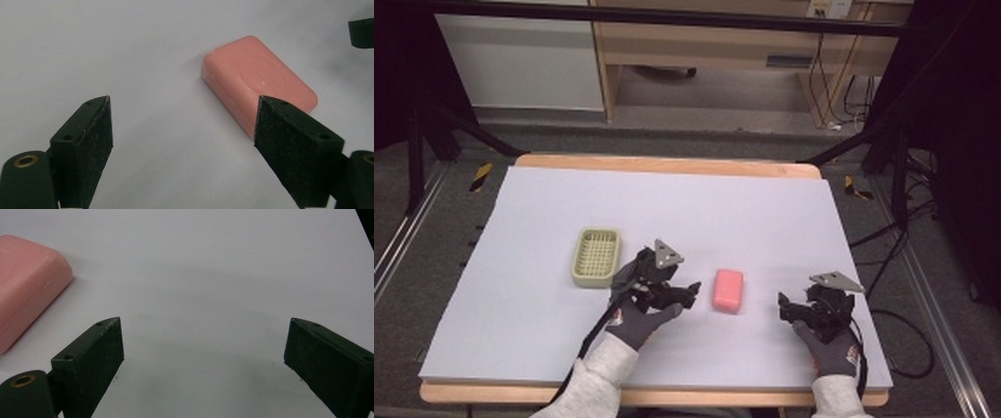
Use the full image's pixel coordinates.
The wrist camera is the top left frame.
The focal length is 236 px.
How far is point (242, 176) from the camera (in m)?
0.159
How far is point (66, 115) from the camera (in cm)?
17.8
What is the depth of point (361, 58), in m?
0.219
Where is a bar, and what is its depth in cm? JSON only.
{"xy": [258, 82], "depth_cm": 16.6}
